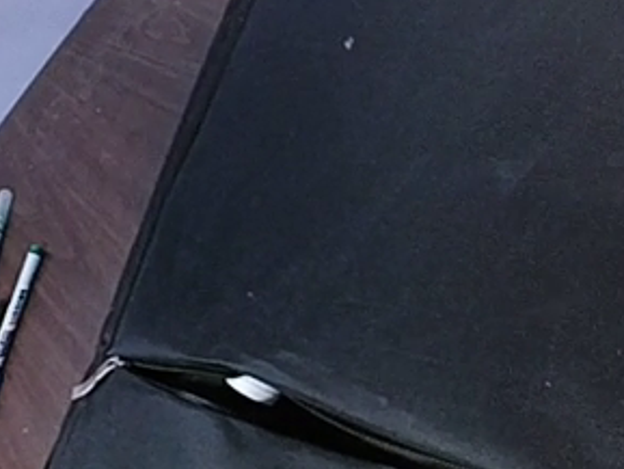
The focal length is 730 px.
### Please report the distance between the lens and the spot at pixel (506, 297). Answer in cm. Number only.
22.3

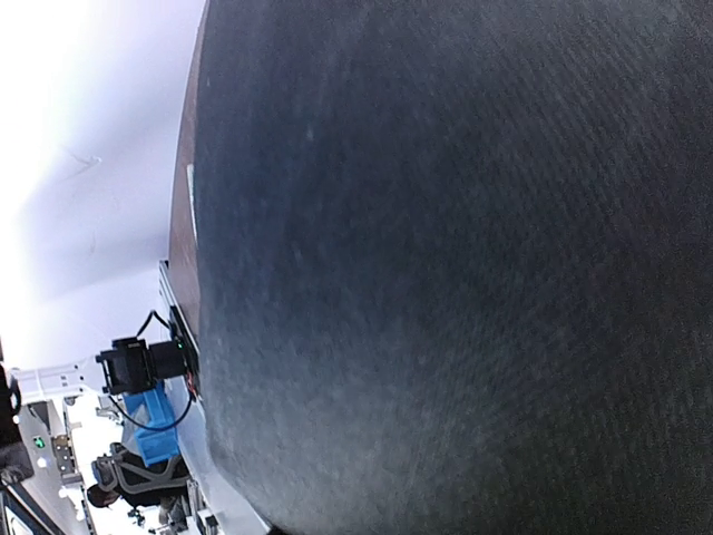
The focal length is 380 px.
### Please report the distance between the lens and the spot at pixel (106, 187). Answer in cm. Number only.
52.6

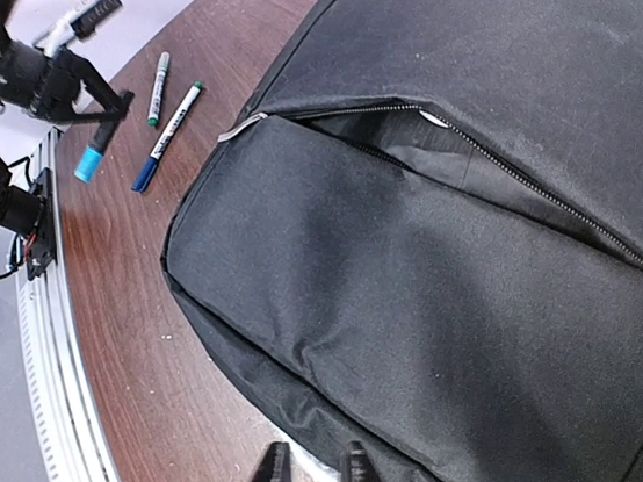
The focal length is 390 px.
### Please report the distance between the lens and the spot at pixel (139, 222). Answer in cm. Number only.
37.8

